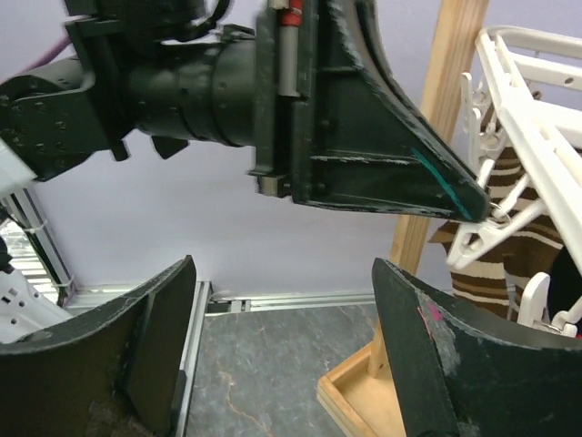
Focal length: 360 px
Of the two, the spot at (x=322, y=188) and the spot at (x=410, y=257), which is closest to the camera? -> The spot at (x=322, y=188)
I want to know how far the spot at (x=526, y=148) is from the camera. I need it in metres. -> 0.181m
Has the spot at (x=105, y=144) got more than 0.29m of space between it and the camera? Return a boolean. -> False
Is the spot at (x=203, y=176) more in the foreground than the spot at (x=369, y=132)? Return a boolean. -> False
